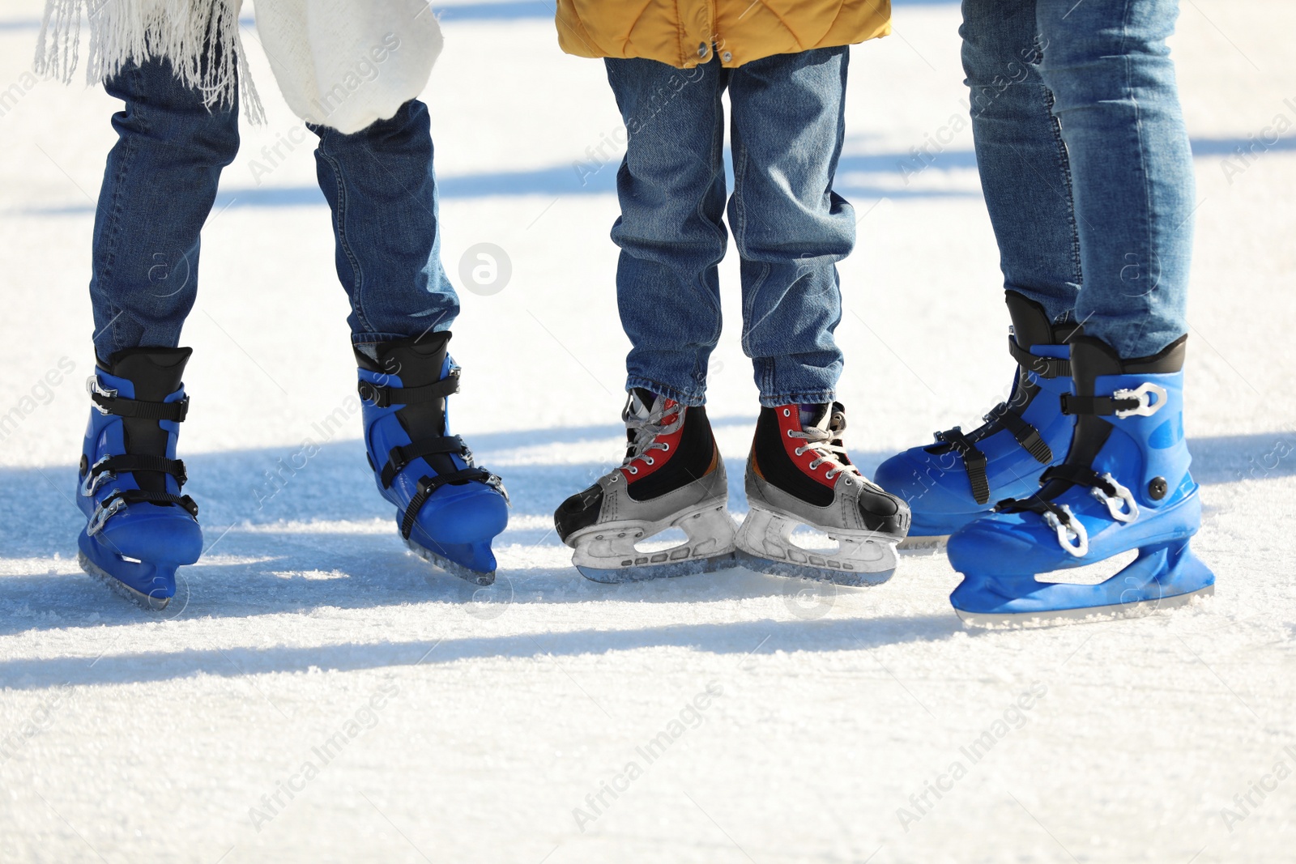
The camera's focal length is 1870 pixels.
[request] How far is the grey skate boot at (654,500) from me, looking through this camera?
[reply] 2.15 m
[request] How far is the grey skate boot at (654,500) from the jean cuff at (667,391)?
[reply] 0.13 m
[request] How long would the blue ice skate at (1097,505) be if I held it up to a ruler?
[reply] 0.34 m
